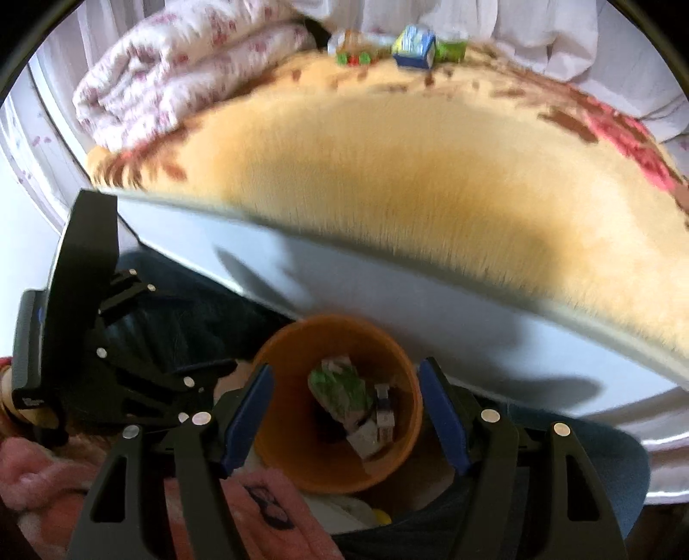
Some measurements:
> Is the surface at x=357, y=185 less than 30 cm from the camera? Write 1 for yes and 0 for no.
1
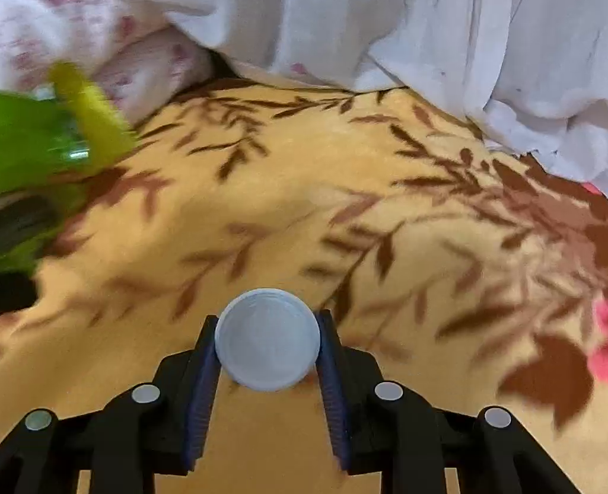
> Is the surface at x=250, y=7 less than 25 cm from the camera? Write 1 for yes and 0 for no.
0
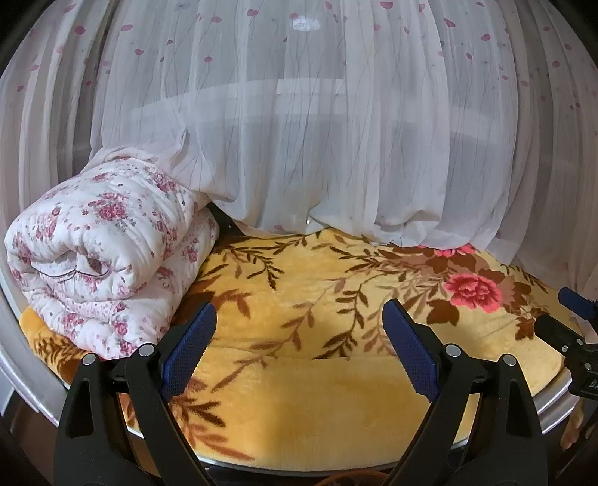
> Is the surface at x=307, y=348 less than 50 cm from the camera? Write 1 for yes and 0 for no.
1
